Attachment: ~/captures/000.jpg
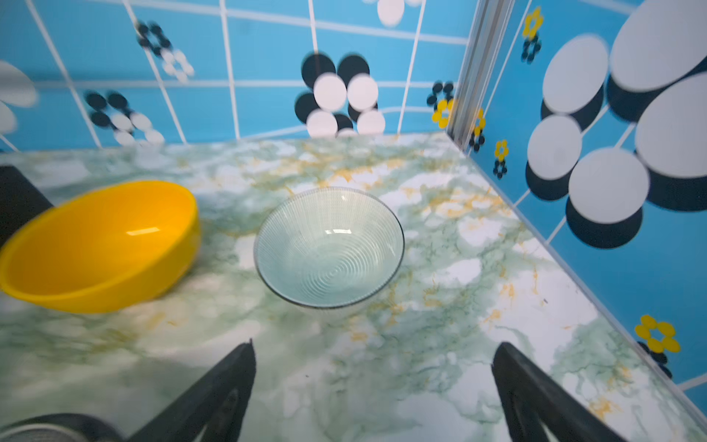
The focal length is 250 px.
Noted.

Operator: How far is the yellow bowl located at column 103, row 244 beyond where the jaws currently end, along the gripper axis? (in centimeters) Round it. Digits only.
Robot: 11
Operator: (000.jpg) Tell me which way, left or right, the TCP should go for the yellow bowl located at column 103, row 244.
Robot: left
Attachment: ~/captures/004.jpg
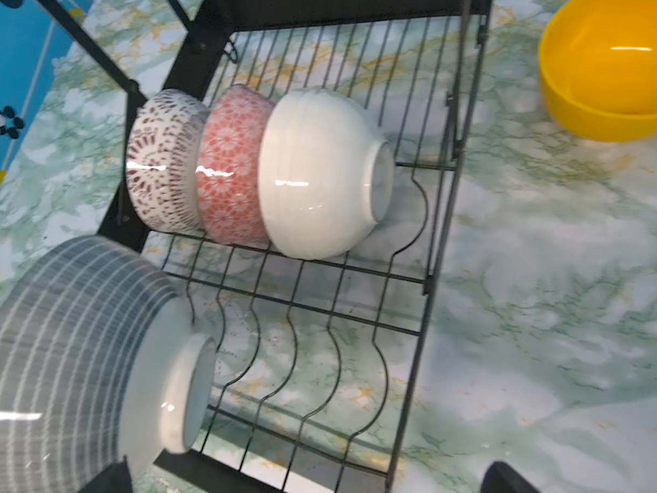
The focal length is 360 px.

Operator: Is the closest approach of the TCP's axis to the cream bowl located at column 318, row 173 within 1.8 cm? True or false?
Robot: False
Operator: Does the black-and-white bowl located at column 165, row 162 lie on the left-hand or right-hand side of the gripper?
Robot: left
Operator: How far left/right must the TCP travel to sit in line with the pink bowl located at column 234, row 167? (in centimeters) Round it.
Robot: 4 left
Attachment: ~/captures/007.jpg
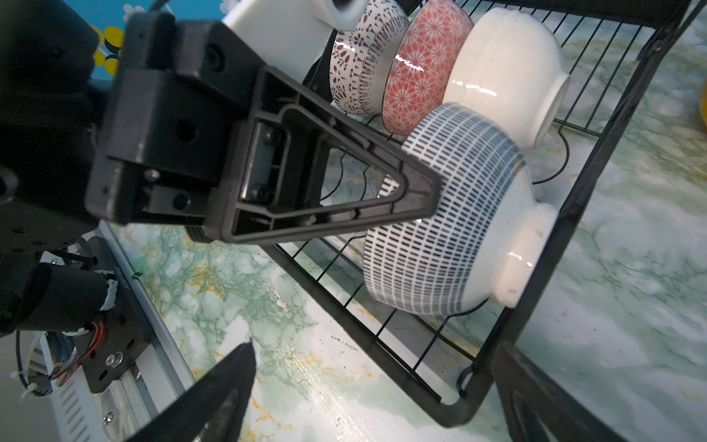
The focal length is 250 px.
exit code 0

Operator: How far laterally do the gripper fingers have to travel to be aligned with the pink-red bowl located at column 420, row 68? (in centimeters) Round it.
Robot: 4 right
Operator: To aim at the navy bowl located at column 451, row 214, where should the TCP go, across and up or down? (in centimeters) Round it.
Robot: 3 right, then 4 up
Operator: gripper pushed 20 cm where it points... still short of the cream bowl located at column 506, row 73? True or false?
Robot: False
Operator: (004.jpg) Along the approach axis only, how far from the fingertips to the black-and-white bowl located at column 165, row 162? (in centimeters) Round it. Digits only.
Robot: 22
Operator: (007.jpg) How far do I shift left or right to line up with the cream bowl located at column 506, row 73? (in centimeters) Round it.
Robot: 9 right
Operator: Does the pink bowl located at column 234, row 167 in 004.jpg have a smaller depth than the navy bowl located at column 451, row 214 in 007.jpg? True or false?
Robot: False
